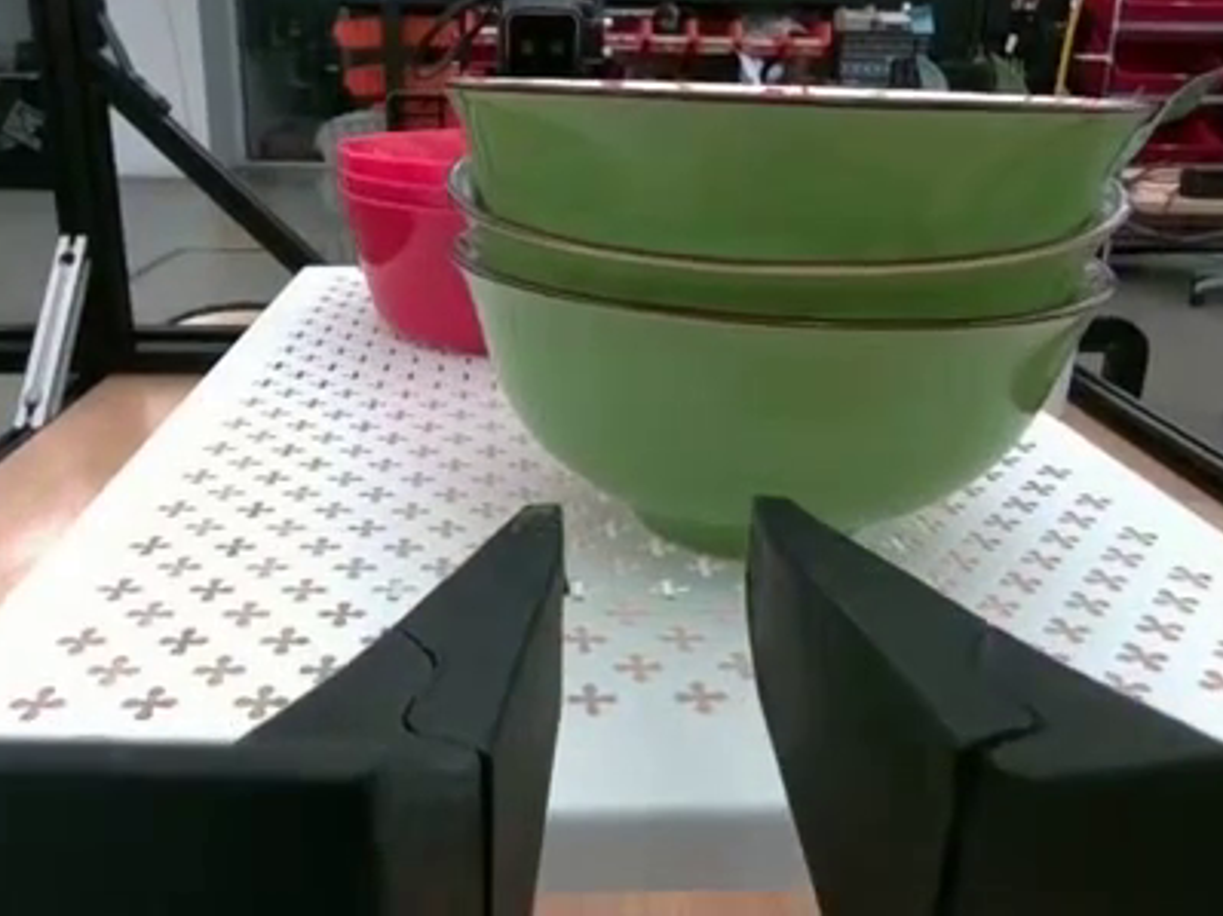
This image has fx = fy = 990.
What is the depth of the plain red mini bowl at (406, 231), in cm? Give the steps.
True size ≈ 4.5 cm
Opposite edges: (403, 203), (426, 345)
Apparent size = √((426 - 403)² + (345 - 203)²) = 144 px
Depth = focal length · true size / apparent size = 990 · 4.5 / 144 = 30.9 cm
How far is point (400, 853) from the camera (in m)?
0.040
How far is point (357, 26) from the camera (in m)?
2.880
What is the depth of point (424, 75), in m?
2.801
